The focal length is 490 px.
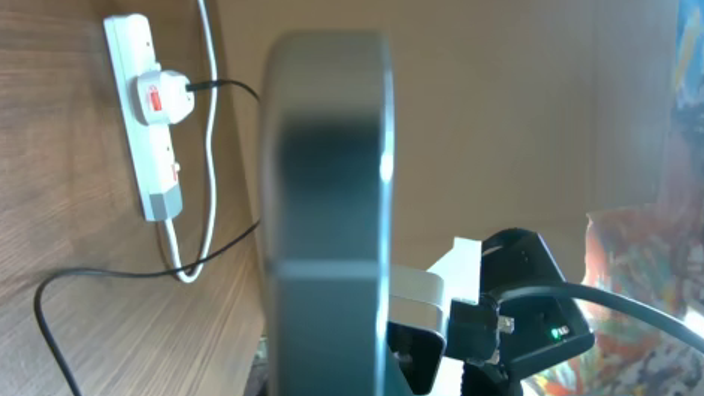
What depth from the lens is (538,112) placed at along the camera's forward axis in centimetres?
85.8

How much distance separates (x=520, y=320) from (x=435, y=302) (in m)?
0.104

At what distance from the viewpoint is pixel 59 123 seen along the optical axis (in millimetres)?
359

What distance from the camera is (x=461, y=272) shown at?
171mm

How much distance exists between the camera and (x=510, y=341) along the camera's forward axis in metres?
0.241

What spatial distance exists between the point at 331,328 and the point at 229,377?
0.721 m

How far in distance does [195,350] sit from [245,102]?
44.2 centimetres

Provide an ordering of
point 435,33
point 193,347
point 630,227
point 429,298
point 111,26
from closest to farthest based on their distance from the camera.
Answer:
1. point 429,298
2. point 111,26
3. point 193,347
4. point 435,33
5. point 630,227

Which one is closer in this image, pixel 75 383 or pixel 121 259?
pixel 75 383

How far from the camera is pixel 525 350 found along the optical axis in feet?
0.792

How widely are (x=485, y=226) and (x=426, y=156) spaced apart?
181mm

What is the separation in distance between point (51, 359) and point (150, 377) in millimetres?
154

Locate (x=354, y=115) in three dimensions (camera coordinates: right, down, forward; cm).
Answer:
(0.0, -0.8, 5.0)

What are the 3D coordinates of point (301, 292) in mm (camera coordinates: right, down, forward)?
(-6, 10, 54)

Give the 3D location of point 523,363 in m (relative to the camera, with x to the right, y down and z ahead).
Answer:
(0.087, 0.084, 0.248)

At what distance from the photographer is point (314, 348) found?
5.6cm

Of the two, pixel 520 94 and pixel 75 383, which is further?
pixel 520 94

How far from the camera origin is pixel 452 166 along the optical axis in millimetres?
885

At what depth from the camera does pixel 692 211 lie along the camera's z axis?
8.239ft

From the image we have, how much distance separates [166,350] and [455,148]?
58.3 cm

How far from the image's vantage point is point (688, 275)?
2.620 metres

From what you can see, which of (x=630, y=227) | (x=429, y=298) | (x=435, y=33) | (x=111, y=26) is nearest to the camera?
(x=429, y=298)
